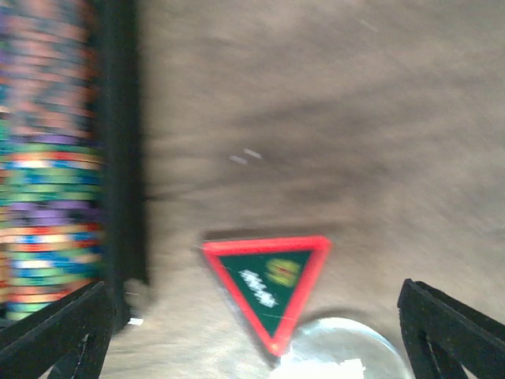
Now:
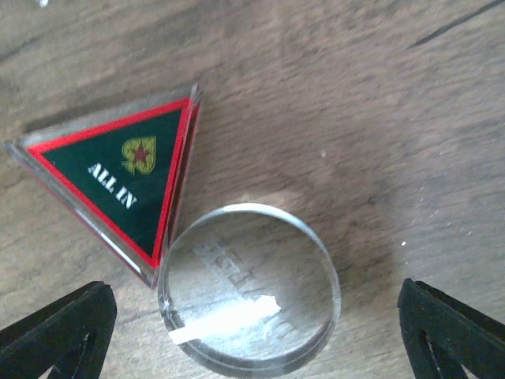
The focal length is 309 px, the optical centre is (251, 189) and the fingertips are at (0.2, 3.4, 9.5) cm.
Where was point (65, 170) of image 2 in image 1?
[228, 270]
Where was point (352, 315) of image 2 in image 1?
out of view
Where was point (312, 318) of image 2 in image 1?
out of view
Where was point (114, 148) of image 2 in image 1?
[263, 263]
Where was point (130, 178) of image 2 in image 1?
[271, 286]
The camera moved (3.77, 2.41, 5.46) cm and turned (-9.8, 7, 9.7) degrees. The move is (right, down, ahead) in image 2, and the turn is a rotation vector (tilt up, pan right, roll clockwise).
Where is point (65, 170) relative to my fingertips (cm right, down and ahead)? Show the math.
Same point in image 1: (228, 270)
Lens distortion: small
With the camera's turn undone = (228, 270) rotated by (9.8, -7, -9.7) degrees = (200, 222)
Shift in x = 200 - 65 = 135 px
Pixels from centre = 200 - 251 = -51 px
Depth = (focal length * move right - pixels from centre * move ahead) / shift = (309 * 3.77 - (-51) * 5.46) / 135 = (1164.93 - (-278.46)) / 135 = 1443.39 / 135 = 10.7 cm
Right of the camera = (x - centre x) * depth / focal length = (65 - 251) * 10.7 / 309 = -6.4 cm
Down from the camera = (y - centre y) * depth / focal length = (170 - 189) * 10.7 / 309 = -0.7 cm
Offset = (right, down, depth) - fingertips = (-6.4, -0.7, 10.7) - (0.2, 3.4, 9.5) = (-6.6, -4.1, 1.2) cm
Between the fingers? no
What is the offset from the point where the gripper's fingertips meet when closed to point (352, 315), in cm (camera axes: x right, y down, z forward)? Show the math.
Same point in image 1: out of view, so can't triangulate
Estimated depth ≈ 10.9 cm
Right of the camera = (x - centre x) * depth / focal length = (352 - 251) * 10.9 / 309 = 3.6 cm
Down from the camera = (y - centre y) * depth / focal length = (315 - 189) * 10.9 / 309 = 4.4 cm
Offset = (right, down, depth) - fingertips = (3.6, 4.4, 10.9) - (0.2, 3.4, 9.5) = (3.4, 1.0, 1.4) cm
Between the fingers? maybe
